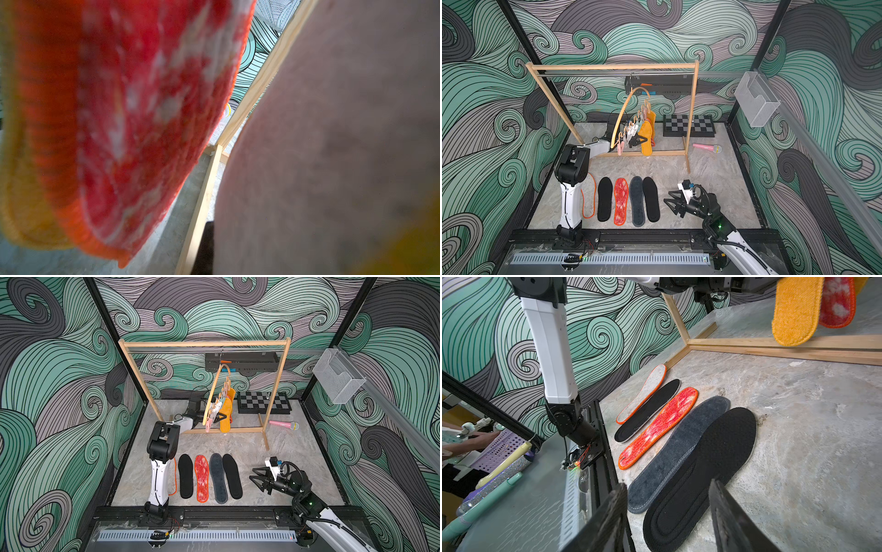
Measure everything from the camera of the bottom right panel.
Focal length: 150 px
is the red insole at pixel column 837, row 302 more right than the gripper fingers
yes
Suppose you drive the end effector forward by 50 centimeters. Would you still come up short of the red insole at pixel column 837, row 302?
no
